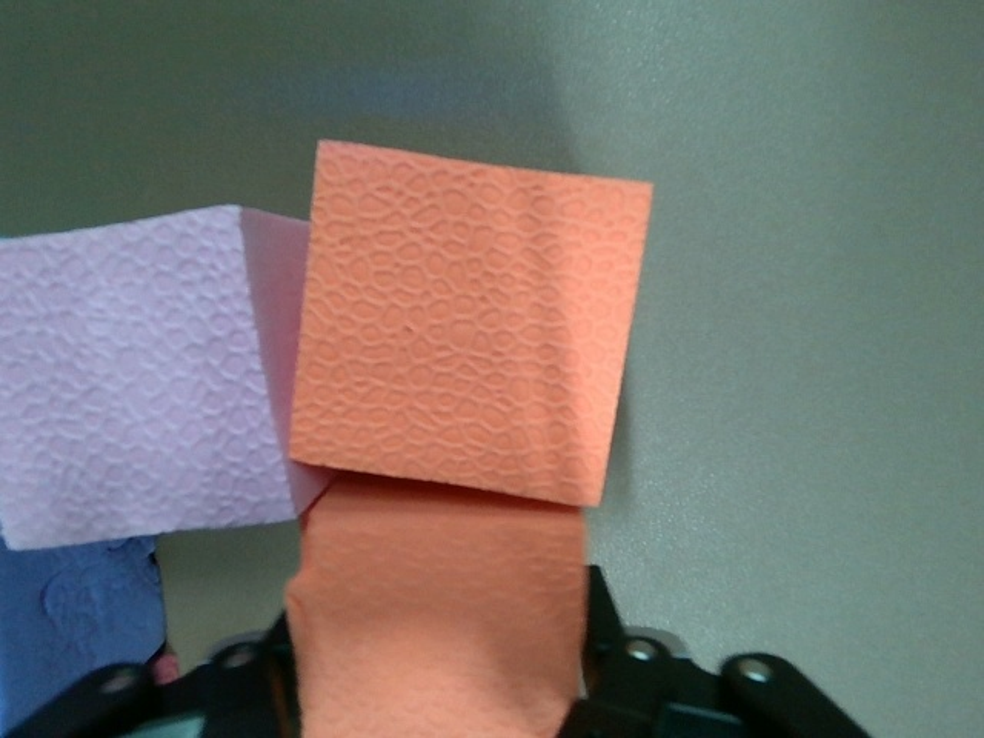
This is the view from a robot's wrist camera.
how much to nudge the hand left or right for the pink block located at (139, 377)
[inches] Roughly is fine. Just about 2 inches to the left.
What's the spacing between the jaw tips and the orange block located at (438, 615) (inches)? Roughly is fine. About 2 inches straight-line.
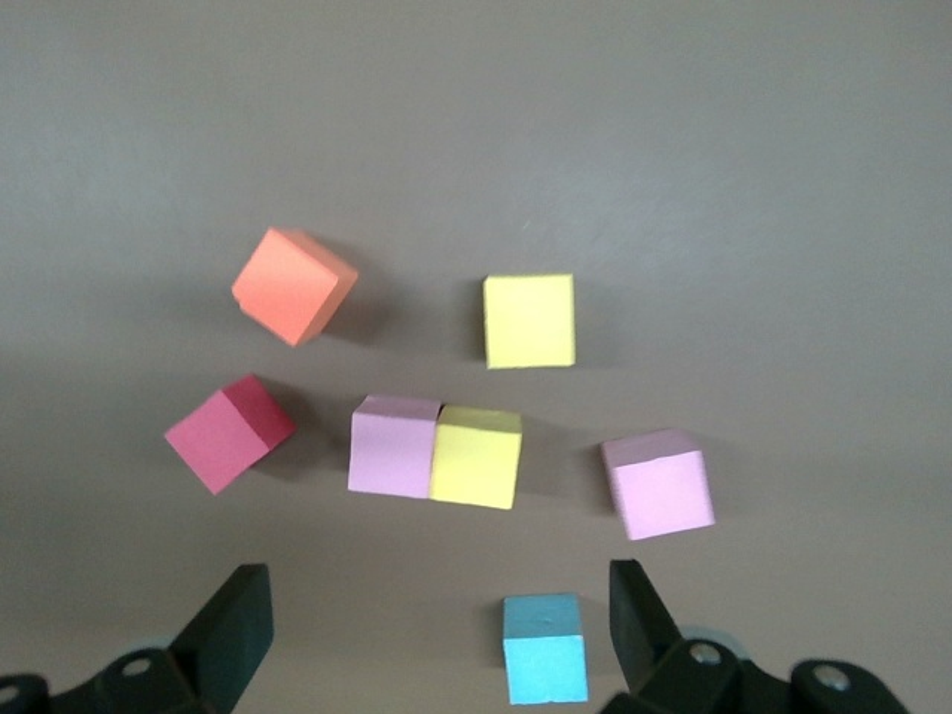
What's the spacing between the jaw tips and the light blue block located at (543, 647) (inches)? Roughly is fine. About 13 inches straight-line.
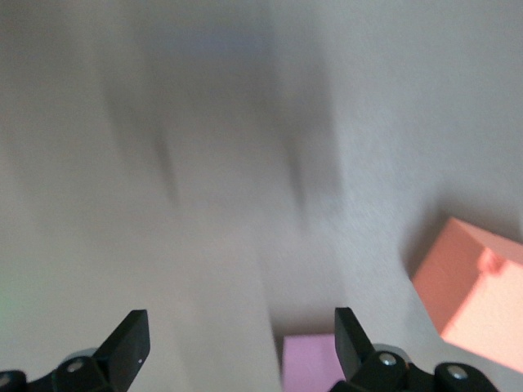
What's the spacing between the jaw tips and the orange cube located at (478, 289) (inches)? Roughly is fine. About 5 inches straight-line.
